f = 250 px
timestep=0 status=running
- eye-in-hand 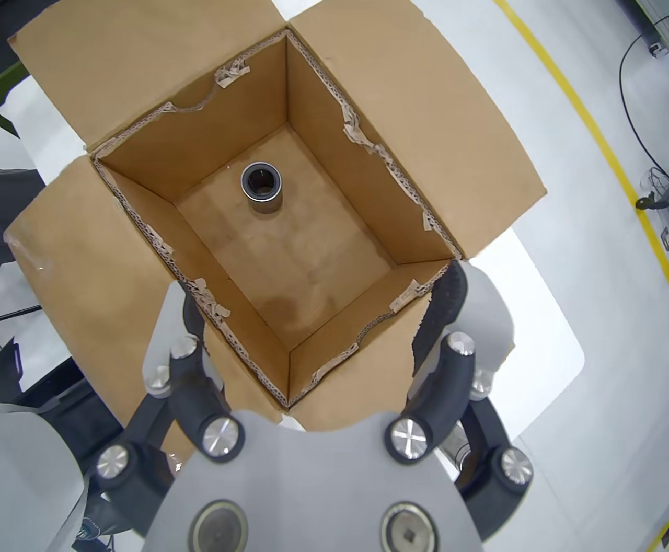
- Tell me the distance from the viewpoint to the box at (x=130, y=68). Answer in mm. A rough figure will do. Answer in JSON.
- {"estimate_mm": 208}
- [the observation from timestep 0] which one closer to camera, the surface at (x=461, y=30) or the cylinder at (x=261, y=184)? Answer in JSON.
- {"estimate": "cylinder at (x=261, y=184)"}
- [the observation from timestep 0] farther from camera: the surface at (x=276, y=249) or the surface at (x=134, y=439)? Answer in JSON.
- {"estimate": "surface at (x=276, y=249)"}
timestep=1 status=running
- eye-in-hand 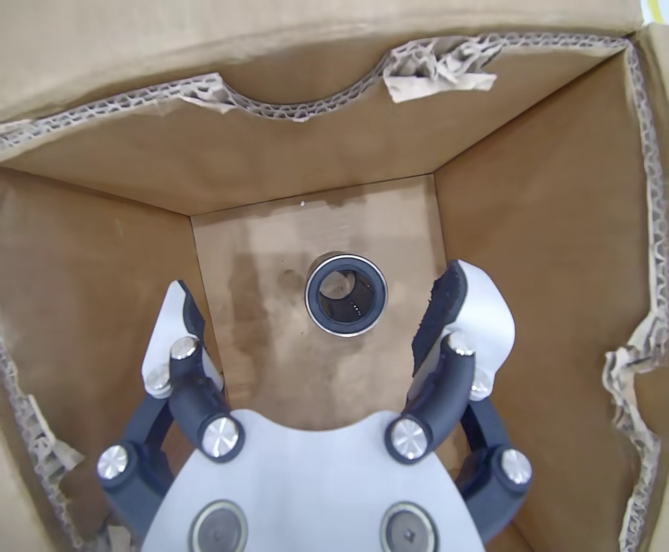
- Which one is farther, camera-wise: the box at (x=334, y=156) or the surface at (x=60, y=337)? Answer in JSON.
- {"estimate": "box at (x=334, y=156)"}
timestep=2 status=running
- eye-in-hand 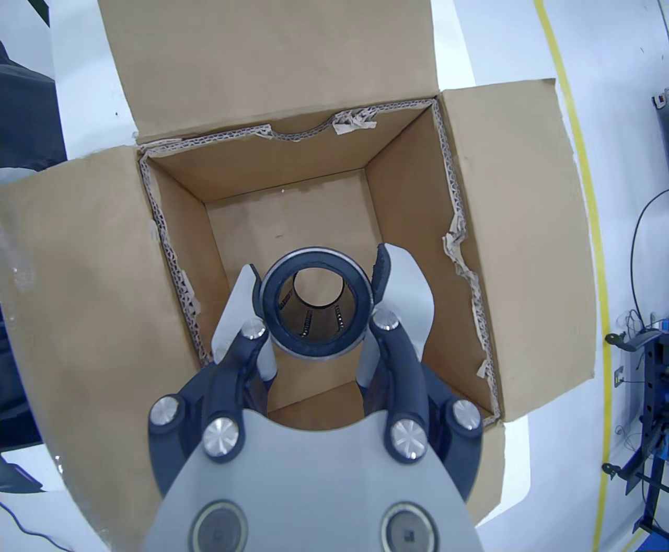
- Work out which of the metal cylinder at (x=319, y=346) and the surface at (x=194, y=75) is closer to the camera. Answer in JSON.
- {"estimate": "metal cylinder at (x=319, y=346)"}
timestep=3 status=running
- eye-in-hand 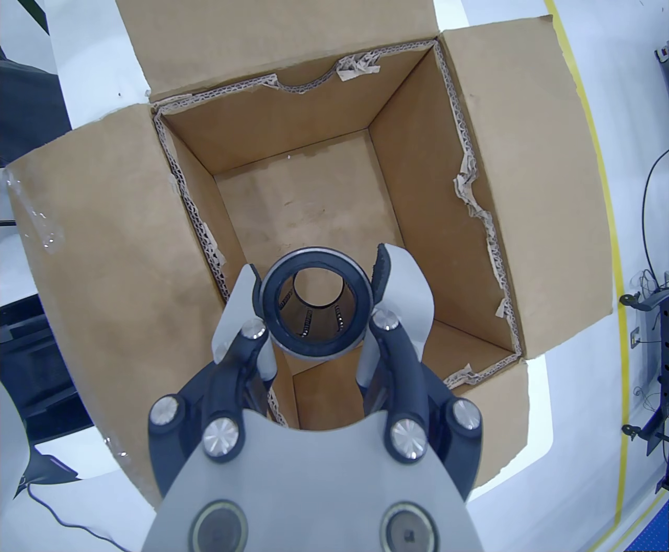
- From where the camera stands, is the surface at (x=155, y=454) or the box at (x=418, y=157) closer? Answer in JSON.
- {"estimate": "surface at (x=155, y=454)"}
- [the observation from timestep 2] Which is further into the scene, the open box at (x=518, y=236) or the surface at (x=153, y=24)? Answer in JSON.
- {"estimate": "open box at (x=518, y=236)"}
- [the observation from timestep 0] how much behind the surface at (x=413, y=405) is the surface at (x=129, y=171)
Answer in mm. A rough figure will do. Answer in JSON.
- {"estimate_mm": 192}
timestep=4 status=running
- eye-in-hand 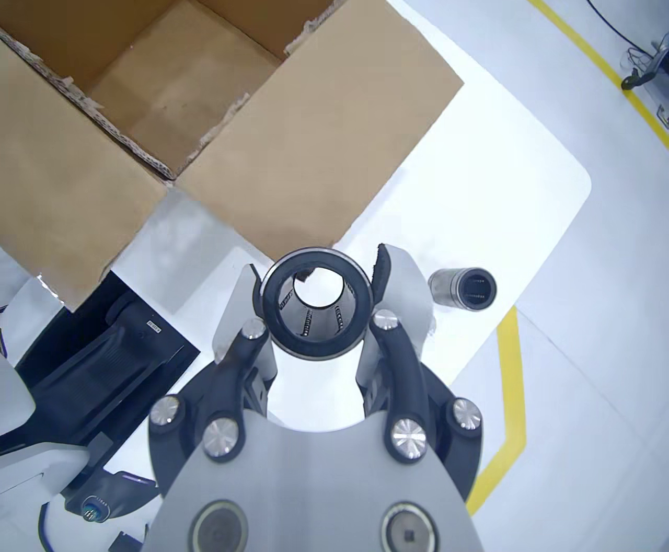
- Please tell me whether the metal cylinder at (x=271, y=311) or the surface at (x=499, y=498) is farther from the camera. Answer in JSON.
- {"estimate": "surface at (x=499, y=498)"}
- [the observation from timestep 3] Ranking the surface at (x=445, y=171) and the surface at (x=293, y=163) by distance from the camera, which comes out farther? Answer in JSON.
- {"estimate": "surface at (x=293, y=163)"}
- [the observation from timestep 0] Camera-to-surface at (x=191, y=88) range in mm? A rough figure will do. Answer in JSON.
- {"estimate_mm": 230}
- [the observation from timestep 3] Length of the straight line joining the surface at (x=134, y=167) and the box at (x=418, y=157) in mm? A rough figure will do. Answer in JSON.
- {"estimate_mm": 255}
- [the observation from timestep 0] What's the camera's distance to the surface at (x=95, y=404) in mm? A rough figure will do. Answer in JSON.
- {"estimate_mm": 564}
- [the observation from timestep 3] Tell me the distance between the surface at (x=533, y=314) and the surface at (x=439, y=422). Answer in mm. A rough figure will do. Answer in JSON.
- {"estimate_mm": 221}
